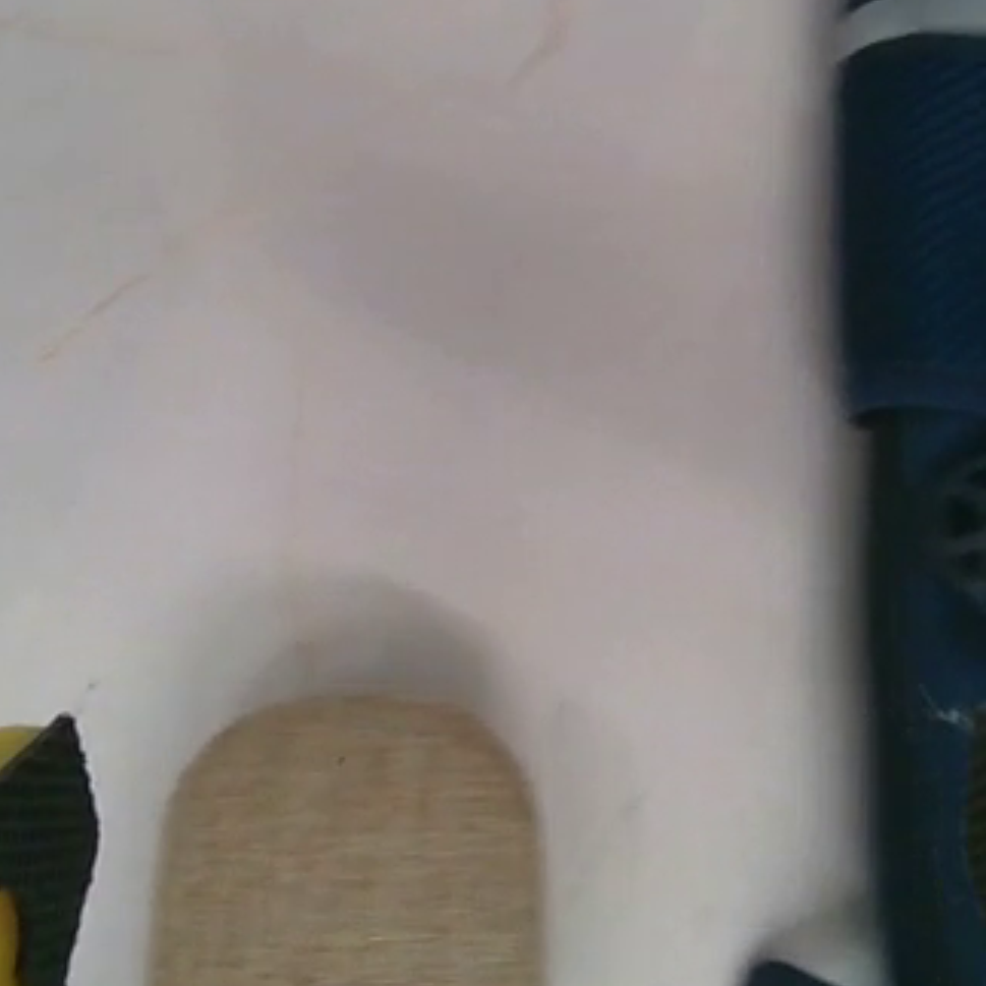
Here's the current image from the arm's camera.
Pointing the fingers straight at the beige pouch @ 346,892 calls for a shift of 3 cm left and 8 cm down.
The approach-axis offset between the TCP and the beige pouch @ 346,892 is 6 cm.
